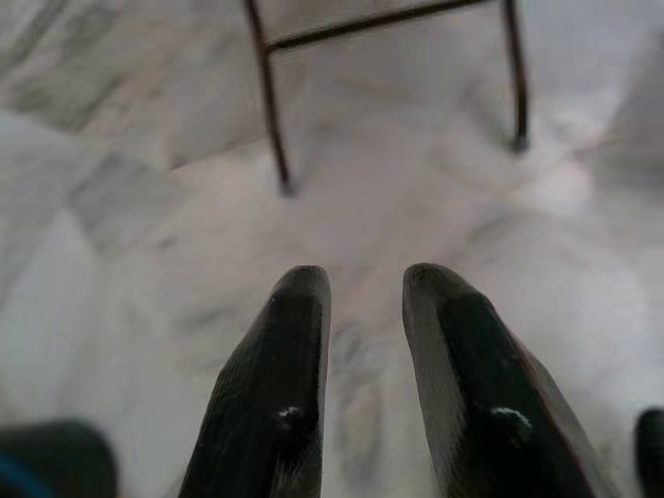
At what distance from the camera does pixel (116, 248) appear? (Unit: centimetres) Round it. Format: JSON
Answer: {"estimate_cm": 82}
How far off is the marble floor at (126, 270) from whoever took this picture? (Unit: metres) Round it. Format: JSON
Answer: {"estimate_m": 0.81}
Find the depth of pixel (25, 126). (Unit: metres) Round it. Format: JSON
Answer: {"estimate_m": 0.92}
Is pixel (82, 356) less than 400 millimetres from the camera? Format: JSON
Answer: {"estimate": false}
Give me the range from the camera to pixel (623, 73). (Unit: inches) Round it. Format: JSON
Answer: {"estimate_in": 30}
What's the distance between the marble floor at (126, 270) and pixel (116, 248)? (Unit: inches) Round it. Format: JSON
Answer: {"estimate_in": 2}
